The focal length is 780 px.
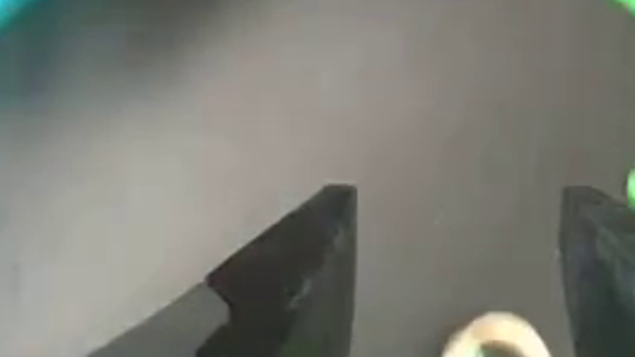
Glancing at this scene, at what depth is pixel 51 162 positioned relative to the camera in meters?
0.307

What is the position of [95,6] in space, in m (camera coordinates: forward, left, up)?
(0.324, 0.092, 0.072)

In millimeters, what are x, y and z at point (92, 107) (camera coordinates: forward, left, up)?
(314, 89, 29)

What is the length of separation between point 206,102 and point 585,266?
9.64 inches

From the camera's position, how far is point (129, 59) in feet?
1.055

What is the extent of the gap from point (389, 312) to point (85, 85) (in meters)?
0.152

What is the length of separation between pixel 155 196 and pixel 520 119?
0.164 metres

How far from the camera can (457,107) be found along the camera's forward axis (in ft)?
1.138

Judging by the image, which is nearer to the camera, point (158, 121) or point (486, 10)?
point (158, 121)

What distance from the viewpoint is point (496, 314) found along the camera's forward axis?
0.326m

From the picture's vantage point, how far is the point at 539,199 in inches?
13.54

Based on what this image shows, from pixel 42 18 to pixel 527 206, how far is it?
0.219 meters

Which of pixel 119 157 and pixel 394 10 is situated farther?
pixel 394 10

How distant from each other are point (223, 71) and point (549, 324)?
17.3 centimetres

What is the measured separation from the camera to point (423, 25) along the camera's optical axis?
0.353 metres

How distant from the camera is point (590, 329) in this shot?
3.71 inches

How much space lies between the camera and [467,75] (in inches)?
13.85

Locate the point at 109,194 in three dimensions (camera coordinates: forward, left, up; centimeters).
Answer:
(30.8, 7.9, -0.5)

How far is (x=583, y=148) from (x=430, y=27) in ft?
0.293

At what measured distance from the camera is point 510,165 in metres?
0.345
